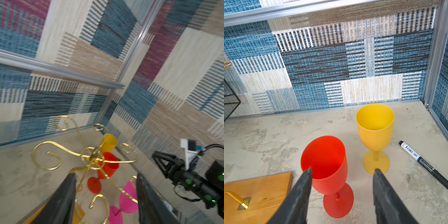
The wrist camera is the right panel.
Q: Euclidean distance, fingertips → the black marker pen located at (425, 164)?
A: 14.4 inches
